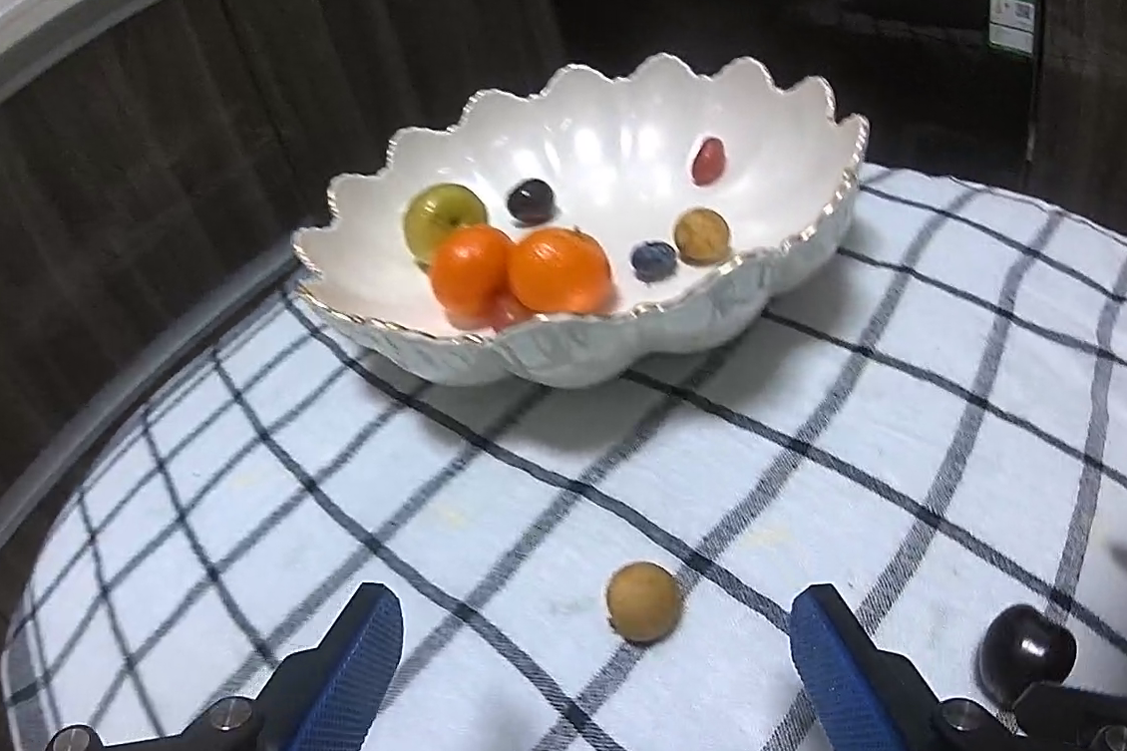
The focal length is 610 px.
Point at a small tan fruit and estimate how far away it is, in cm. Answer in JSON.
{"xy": [644, 600], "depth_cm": 17.0}
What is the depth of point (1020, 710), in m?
0.102
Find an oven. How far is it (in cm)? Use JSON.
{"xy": [801, 12], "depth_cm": 49.6}
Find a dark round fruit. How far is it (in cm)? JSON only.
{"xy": [1025, 652], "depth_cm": 12.5}
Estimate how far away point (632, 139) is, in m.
0.367
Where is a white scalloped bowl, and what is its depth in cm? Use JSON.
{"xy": [710, 314], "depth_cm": 19.7}
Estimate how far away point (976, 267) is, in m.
0.251
